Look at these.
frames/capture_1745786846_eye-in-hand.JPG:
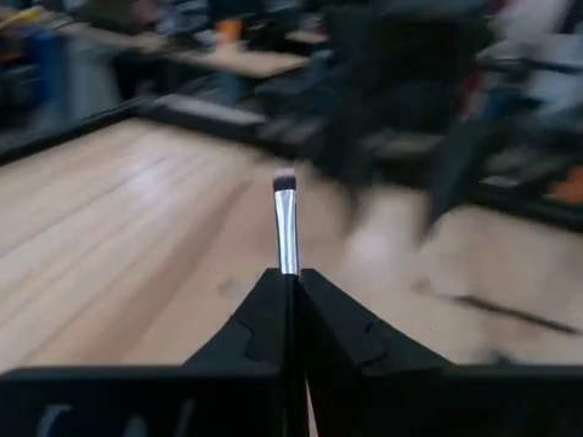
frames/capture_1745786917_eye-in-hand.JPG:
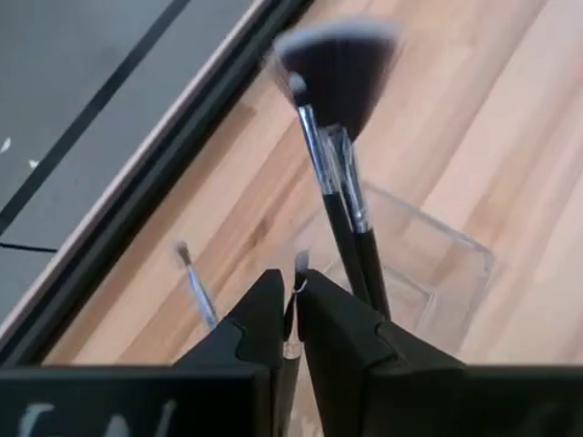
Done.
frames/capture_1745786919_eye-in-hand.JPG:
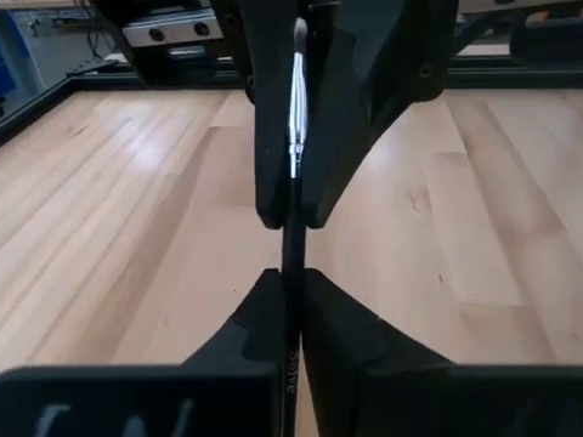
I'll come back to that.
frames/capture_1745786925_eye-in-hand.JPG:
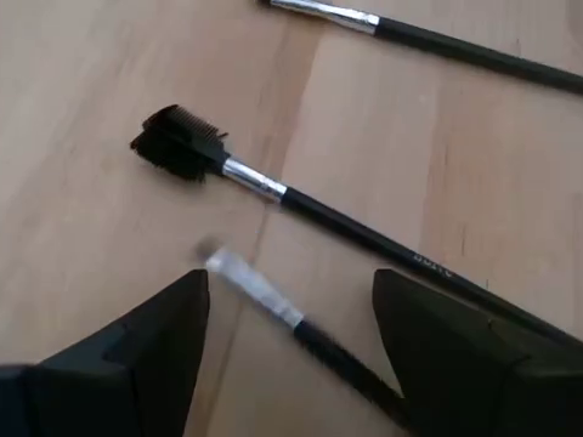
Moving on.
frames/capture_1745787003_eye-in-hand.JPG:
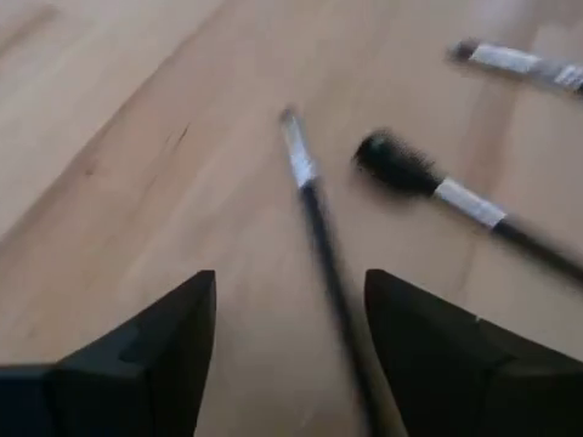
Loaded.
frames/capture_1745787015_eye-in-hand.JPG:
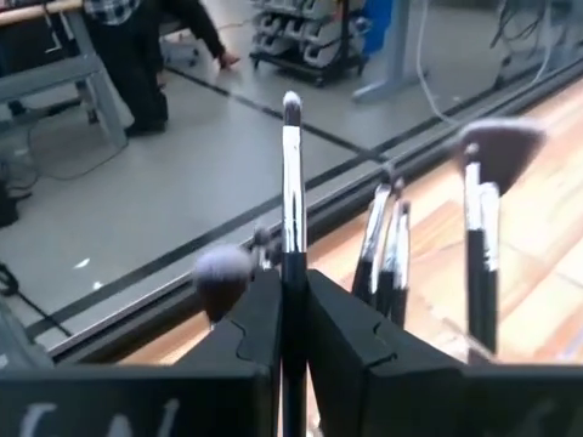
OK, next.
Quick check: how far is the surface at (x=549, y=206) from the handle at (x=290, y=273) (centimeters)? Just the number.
31.4
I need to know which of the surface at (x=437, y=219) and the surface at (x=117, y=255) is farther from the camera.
surface at (x=117, y=255)
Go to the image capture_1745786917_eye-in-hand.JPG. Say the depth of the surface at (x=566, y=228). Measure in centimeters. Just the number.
19.9
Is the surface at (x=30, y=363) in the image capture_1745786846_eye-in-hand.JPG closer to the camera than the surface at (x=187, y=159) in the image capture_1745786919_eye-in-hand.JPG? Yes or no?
yes
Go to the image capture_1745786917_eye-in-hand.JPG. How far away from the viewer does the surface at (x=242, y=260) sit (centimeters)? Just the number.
21.7
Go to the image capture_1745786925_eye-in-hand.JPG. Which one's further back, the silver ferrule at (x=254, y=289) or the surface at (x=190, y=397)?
silver ferrule at (x=254, y=289)
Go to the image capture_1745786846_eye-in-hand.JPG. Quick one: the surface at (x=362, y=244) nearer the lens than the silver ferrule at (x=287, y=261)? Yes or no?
no
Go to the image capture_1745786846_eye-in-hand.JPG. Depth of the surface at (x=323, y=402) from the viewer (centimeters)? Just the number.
8.0
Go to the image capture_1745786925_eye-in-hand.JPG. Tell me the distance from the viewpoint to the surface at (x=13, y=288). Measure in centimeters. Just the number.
10.8
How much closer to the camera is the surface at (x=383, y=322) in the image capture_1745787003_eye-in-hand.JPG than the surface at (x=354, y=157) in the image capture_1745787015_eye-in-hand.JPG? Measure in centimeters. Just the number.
195.5
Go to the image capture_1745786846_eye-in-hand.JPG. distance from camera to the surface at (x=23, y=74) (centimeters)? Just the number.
255.4
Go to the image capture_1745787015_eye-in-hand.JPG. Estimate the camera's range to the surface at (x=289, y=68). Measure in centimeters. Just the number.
302.5
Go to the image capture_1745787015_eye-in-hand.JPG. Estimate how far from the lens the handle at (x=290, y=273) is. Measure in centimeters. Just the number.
9.8
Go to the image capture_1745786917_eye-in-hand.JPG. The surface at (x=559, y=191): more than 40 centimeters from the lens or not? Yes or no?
no
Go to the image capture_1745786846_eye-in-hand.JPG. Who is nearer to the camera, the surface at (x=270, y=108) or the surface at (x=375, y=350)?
surface at (x=375, y=350)
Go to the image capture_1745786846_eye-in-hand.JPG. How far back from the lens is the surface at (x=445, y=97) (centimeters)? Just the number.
24.4
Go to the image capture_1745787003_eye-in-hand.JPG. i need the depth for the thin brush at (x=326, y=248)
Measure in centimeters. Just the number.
13.2
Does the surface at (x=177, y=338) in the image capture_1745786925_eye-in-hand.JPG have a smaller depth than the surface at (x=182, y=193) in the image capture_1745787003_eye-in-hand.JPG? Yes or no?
yes
